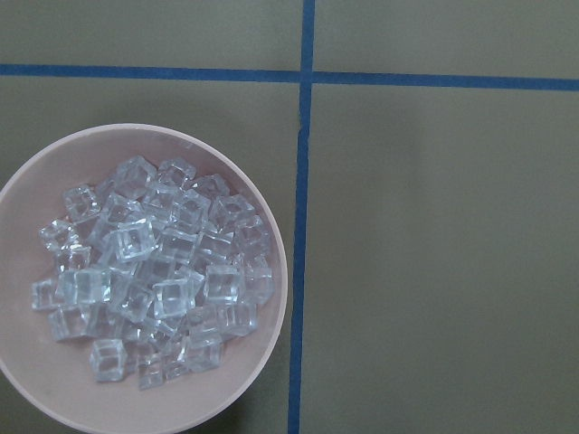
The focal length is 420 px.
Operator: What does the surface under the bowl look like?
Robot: A plain grey-brown surface with blue lines
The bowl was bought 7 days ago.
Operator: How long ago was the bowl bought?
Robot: 7 days ago
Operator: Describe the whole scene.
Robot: A pale pink bowl holding a pile of clear, ice-like cubes sits at the left on a grey-brown surface. Blue lines cross on the surface, and the area to the right is empty.
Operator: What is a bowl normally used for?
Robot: A bowl is normally used for holding food or other loose items.
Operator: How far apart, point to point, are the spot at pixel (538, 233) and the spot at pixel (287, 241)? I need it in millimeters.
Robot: 214 mm
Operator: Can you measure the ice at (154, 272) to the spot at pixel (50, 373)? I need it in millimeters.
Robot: 98 mm
